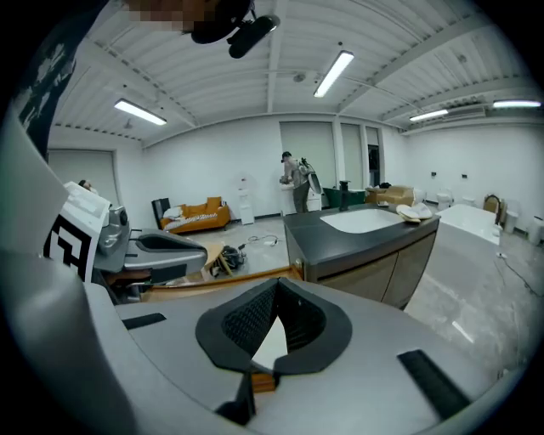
**Can you tell how far the surface at (x=224, y=107) is from the camera? In metres, please. Round it.**
2.3

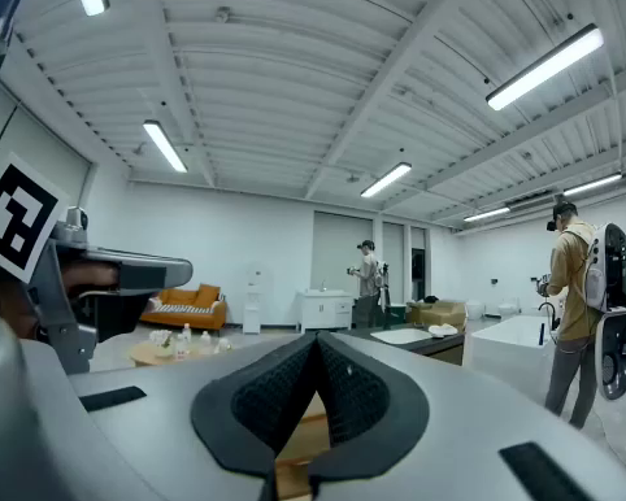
**Can you tell how far the surface at (x=216, y=70) is from the camera? In metres, please. Round it.**
1.3

